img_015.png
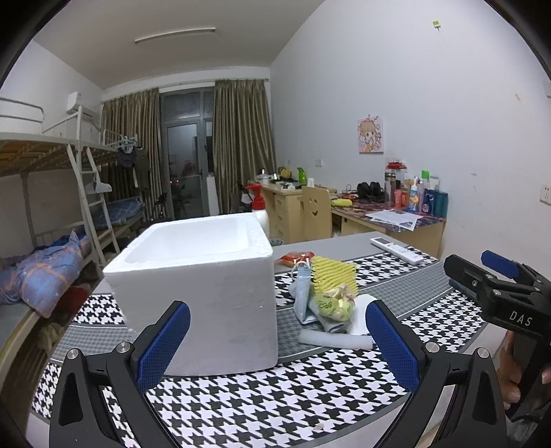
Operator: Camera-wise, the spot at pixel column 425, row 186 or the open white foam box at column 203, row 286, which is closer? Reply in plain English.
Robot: The open white foam box at column 203, row 286, it seems.
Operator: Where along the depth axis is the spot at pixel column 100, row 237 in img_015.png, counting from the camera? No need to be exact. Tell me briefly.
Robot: I'd estimate 141 centimetres.
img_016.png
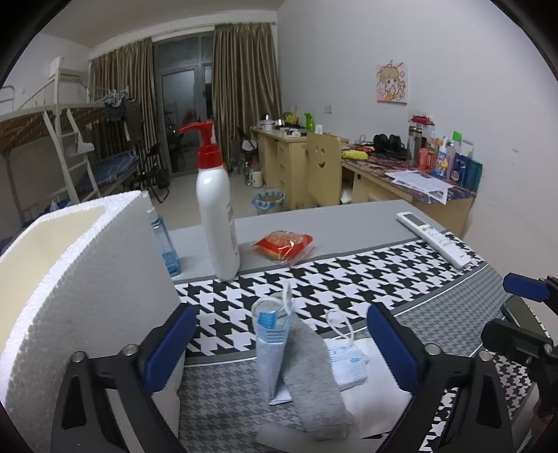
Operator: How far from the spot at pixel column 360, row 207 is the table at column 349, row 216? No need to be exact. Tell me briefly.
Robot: approx 6 centimetres
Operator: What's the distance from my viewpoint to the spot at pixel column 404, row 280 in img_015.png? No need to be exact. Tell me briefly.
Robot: That's 41 centimetres.
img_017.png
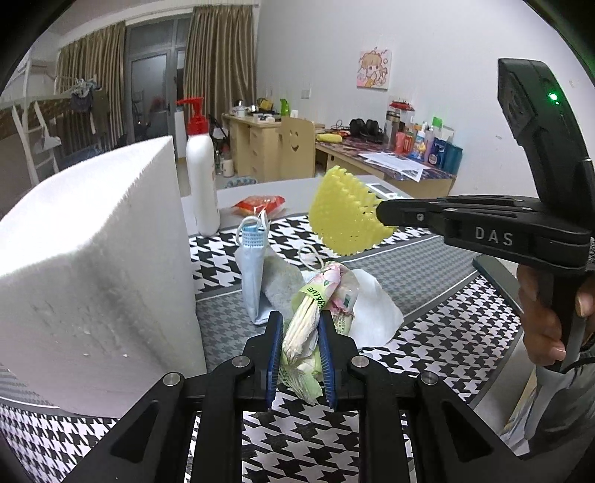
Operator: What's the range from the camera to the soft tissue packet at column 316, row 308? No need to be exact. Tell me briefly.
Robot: Depth: 12 centimetres.
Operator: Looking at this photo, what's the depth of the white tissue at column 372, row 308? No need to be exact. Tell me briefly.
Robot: About 23 centimetres from the camera.
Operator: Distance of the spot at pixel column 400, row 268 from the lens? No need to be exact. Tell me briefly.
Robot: 29 centimetres or so.
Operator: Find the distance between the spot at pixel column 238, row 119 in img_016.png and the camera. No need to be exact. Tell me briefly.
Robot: Close to 310 centimetres.
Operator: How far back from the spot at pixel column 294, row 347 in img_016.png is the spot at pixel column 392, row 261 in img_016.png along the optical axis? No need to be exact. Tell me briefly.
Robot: Just about 15 centimetres.
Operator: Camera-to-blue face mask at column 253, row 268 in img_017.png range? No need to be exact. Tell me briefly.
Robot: It's about 19 centimetres away.
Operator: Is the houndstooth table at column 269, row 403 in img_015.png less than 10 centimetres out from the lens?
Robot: Nope.
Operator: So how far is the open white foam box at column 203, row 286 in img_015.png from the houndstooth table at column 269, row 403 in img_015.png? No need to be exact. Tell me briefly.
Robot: That's roughly 15 centimetres.
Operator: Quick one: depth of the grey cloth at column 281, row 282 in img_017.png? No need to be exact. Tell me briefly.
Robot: It's about 21 centimetres away.
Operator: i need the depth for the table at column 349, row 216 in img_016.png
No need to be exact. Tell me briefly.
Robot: 43 centimetres or so.
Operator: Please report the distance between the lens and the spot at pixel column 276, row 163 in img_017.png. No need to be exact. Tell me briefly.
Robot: Estimated at 172 centimetres.
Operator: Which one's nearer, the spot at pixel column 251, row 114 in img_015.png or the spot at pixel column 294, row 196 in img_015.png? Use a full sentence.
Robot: The closer one is the spot at pixel column 294, row 196 in img_015.png.
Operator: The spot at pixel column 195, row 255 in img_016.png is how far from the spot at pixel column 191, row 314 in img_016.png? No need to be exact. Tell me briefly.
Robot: Estimated: 25 centimetres.
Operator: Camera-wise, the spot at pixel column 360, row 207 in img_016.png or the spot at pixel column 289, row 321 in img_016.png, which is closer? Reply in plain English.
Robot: The spot at pixel column 289, row 321 in img_016.png, it seems.
